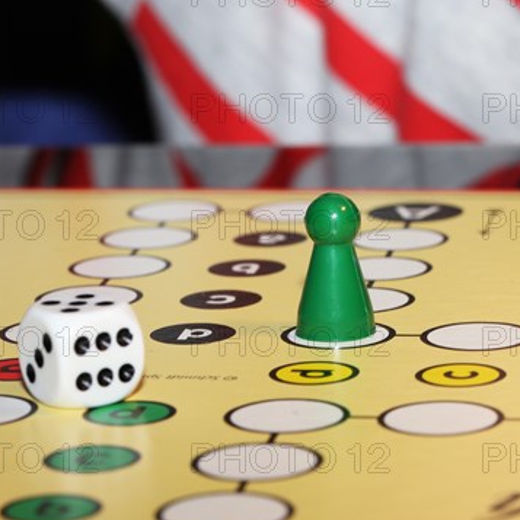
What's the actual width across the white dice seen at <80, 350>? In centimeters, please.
The real width of the white dice seen at <80, 350> is roughly 1.8cm.

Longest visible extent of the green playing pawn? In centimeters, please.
The longest measurement of the green playing pawn is around 2.5cm.

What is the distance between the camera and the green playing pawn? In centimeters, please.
In this image, the depth of the green playing pawn is roughly 37.8cm.

